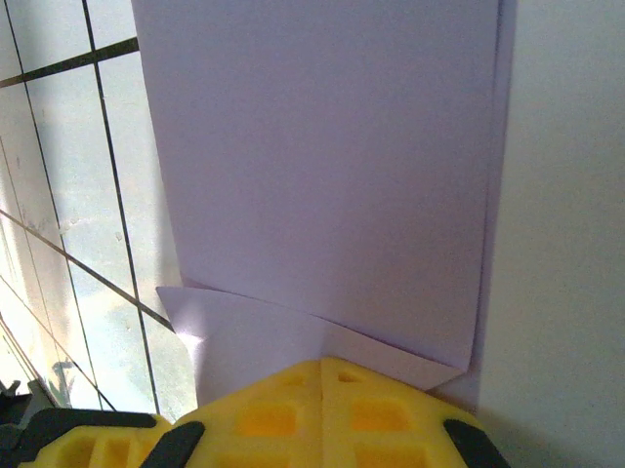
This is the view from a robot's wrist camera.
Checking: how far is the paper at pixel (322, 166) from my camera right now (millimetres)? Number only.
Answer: 79
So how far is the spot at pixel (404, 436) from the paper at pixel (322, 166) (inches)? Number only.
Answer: 2.0
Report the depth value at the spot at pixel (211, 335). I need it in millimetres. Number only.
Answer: 126
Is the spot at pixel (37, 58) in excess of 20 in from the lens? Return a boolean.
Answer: false
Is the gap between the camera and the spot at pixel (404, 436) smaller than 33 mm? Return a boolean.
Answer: false
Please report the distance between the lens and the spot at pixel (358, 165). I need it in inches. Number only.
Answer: 2.9
